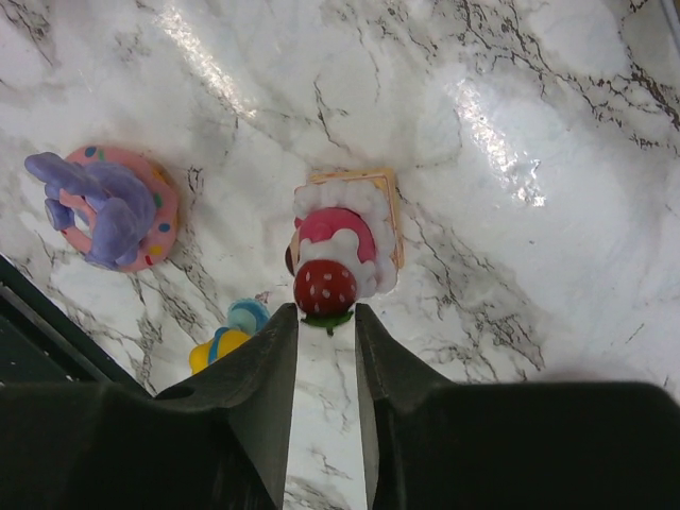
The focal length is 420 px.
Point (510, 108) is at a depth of 173 millimeters.
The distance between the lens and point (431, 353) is 226 millimeters.
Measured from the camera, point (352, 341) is 229 millimeters away.
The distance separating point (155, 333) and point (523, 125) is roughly 220 millimeters.
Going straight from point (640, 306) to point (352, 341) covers 145 millimeters.
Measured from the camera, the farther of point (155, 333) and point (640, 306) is point (155, 333).
